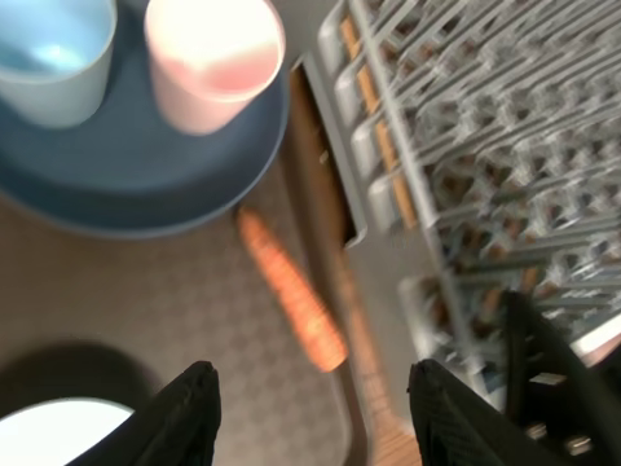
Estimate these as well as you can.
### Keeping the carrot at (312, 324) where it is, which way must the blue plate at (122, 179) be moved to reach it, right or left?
Right.

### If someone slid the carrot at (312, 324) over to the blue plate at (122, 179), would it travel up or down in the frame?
Up.

